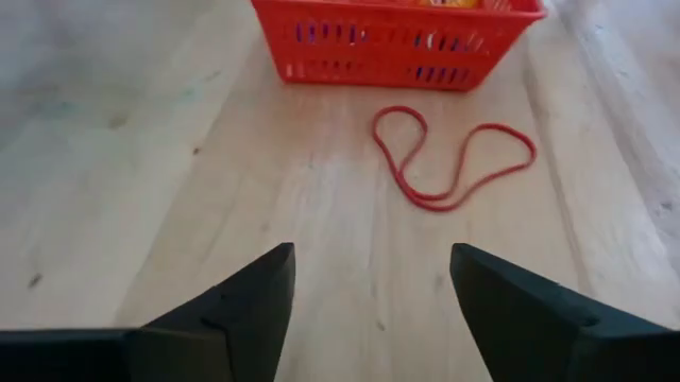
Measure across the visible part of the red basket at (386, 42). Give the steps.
True size ≈ 13.2 cm
Edges: (269, 45), (511, 45)
Size in pixels = 511 − 269 = 242 px
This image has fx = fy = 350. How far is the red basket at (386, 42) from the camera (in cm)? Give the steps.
Depth = focal length × true size / size in pixels = 350 × 13.2 / 242 = 19.1 cm
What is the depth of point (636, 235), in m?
0.169
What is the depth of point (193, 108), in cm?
19.8
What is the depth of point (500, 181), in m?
0.182
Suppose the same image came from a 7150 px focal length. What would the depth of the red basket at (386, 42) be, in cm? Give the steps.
Depth = focal length × true size / size in pixels = 7150 × 13.2 / 242 = 390.0 cm
